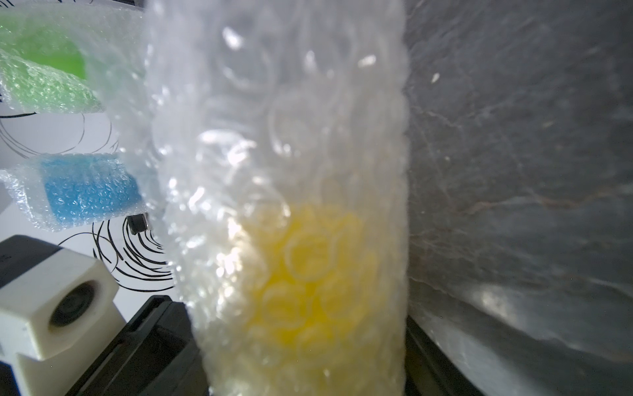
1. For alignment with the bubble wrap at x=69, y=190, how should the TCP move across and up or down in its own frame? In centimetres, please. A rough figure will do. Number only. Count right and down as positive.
(-28, 2)
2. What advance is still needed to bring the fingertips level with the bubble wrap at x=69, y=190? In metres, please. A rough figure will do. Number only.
0.17
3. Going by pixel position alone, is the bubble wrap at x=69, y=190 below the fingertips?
no
